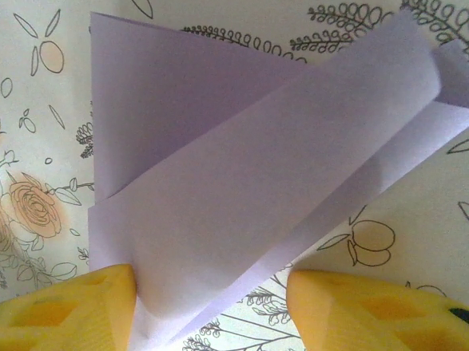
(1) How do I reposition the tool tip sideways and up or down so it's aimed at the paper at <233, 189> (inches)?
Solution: right 0.1 inches, up 1.3 inches
